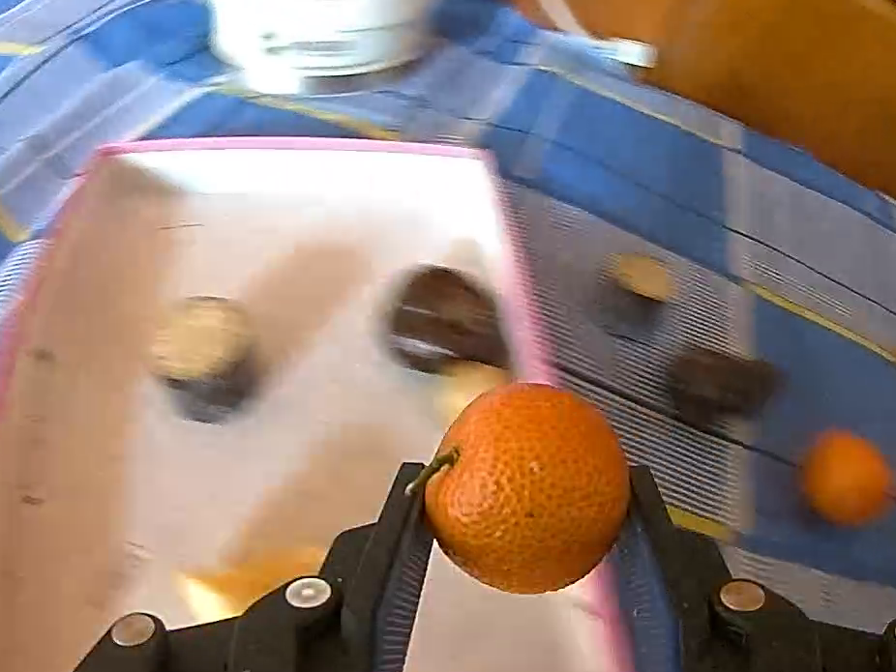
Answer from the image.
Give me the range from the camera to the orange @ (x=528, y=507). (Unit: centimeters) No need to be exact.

9 centimeters

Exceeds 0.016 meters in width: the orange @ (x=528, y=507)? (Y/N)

Y

